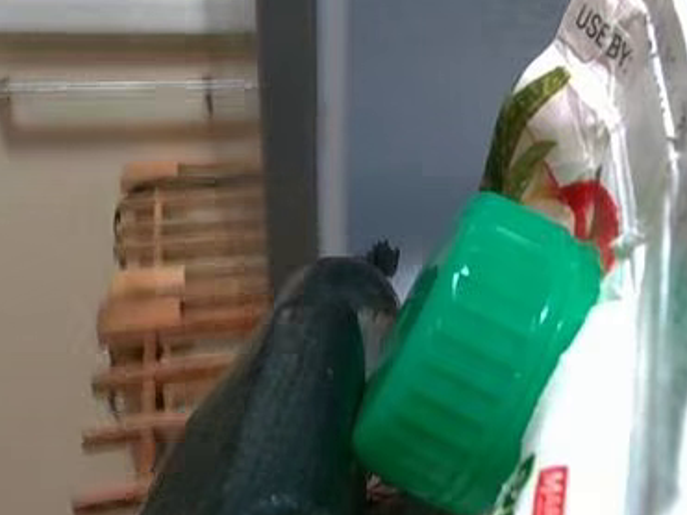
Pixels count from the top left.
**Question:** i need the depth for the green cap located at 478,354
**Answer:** 7 centimeters

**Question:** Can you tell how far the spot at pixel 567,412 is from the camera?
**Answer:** 6 centimeters

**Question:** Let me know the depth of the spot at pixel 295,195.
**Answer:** 28 centimeters

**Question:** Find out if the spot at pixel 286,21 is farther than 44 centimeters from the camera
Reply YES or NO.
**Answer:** NO

